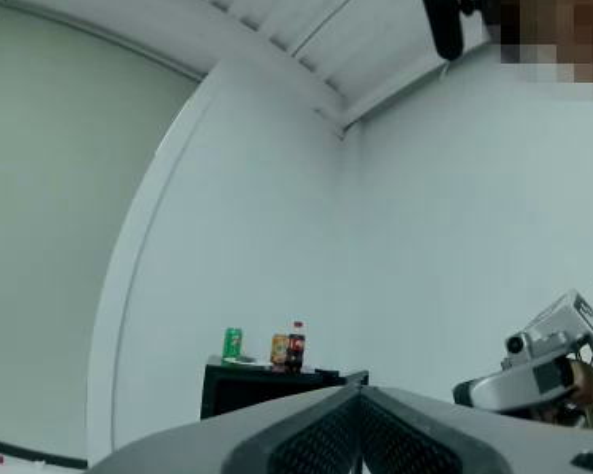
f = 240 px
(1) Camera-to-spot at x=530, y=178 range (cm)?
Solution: The spot at x=530, y=178 is at a depth of 67 centimeters.
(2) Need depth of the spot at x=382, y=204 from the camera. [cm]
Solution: From where the picture was taken, the spot at x=382, y=204 is about 127 centimeters away.
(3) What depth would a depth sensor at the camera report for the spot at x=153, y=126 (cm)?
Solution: From the viewpoint of this photo, the spot at x=153, y=126 is 124 centimeters away.
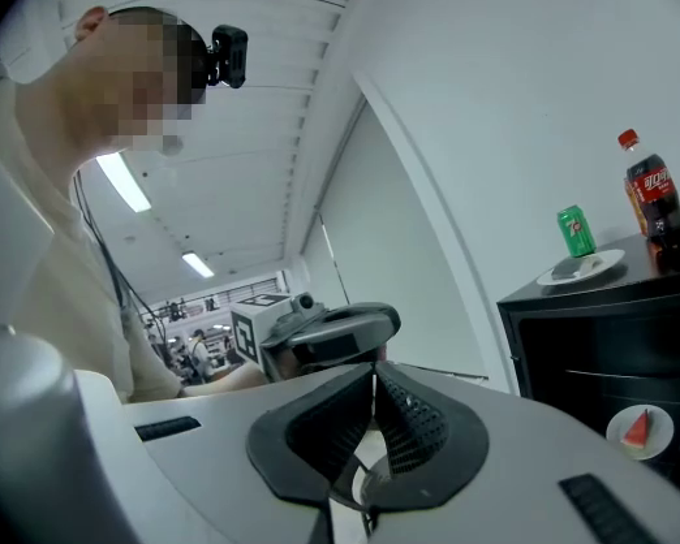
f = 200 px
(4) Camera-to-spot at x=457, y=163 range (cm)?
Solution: The spot at x=457, y=163 is at a depth of 60 centimeters.
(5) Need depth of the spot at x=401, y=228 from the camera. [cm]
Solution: From where the picture was taken, the spot at x=401, y=228 is about 124 centimeters away.
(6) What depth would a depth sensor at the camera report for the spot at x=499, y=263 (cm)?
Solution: From the viewpoint of this photo, the spot at x=499, y=263 is 55 centimeters away.
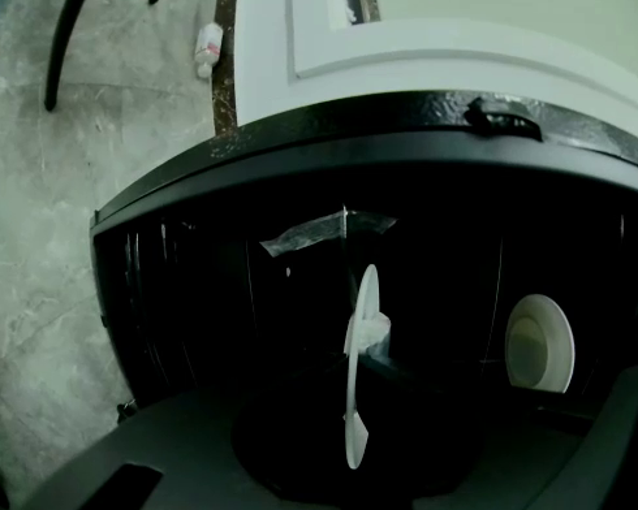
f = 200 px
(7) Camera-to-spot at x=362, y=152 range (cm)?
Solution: The spot at x=362, y=152 is at a depth of 7 centimeters.
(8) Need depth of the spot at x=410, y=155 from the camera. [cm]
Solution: From where the picture was taken, the spot at x=410, y=155 is about 6 centimeters away.
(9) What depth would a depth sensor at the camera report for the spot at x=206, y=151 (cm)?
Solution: From the viewpoint of this photo, the spot at x=206, y=151 is 10 centimeters away.
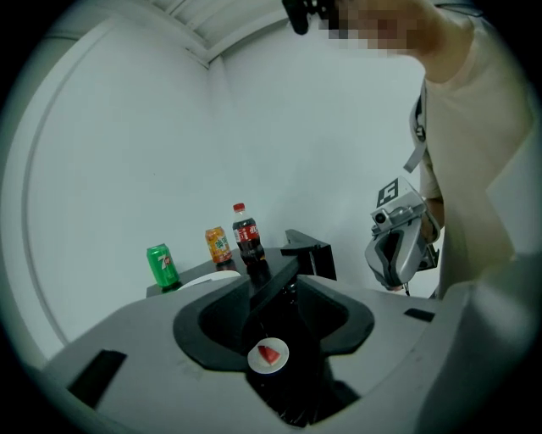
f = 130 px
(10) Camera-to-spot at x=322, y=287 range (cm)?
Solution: The spot at x=322, y=287 is at a depth of 8 centimeters.
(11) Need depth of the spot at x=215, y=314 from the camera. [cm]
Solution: From where the picture was taken, the spot at x=215, y=314 is about 6 centimeters away.
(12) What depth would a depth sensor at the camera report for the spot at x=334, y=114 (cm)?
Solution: From the viewpoint of this photo, the spot at x=334, y=114 is 55 centimeters away.
